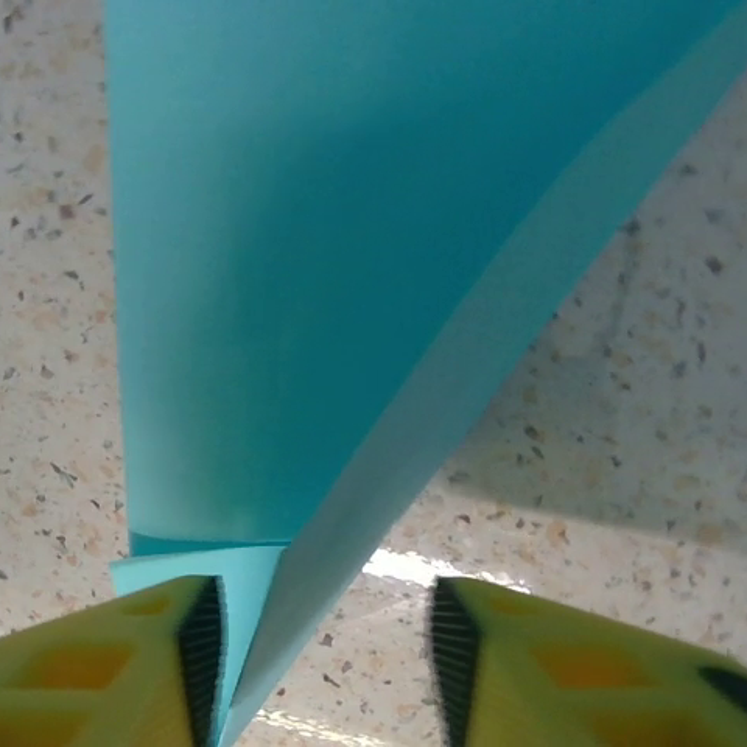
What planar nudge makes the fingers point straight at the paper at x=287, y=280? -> Aiming the tool tip at the paper at x=287, y=280 without moving forward requires 0.7 cm left and 4.1 cm up.
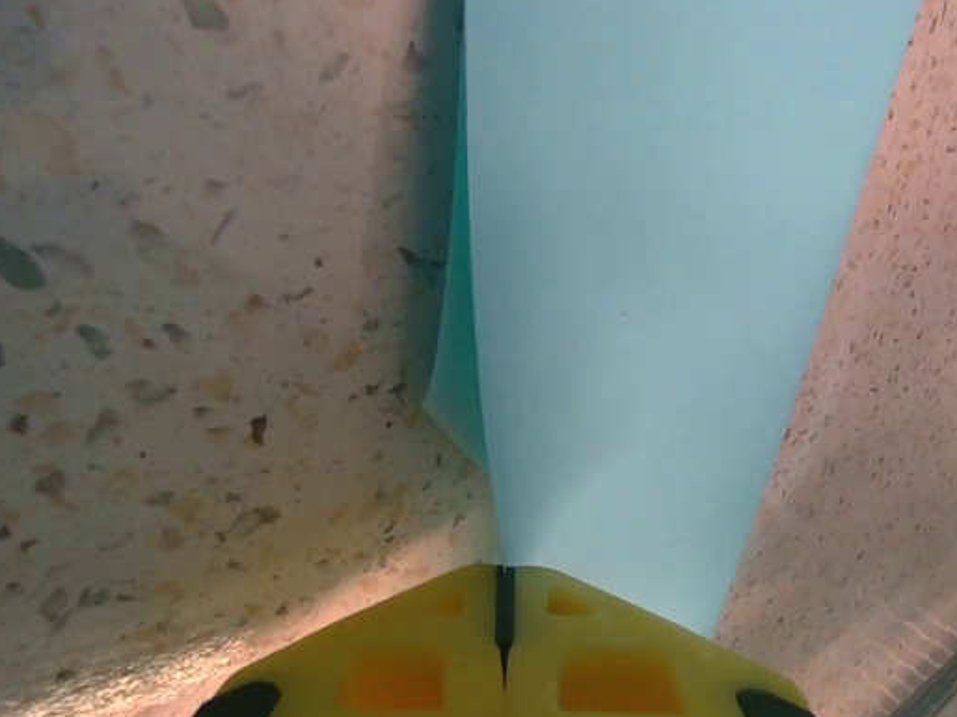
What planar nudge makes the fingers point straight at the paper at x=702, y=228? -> Aiming the tool tip at the paper at x=702, y=228 without moving forward requires 3.1 cm right and 3.6 cm up.
